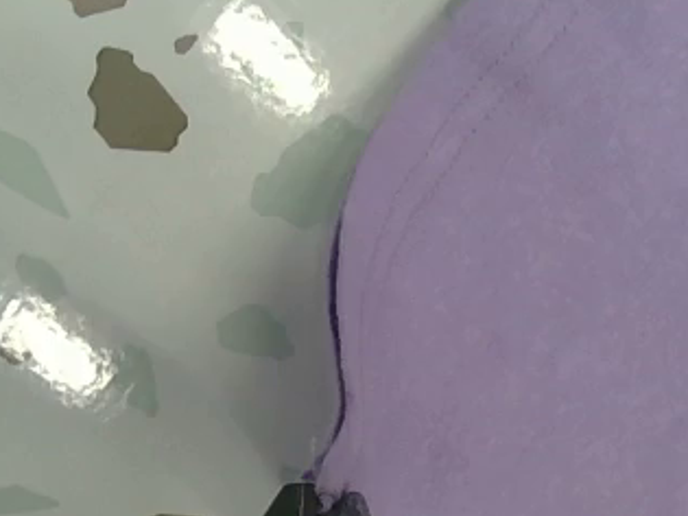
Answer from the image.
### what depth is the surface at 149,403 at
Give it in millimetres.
About 184 millimetres.

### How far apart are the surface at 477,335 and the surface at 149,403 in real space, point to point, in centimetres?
About 7.4 centimetres.

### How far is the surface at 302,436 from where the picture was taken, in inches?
About 7.4 inches.

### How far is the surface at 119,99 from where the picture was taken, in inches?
About 7.1 inches.

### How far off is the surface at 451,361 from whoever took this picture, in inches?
About 7.4 inches.

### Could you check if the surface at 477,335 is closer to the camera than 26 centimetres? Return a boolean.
True

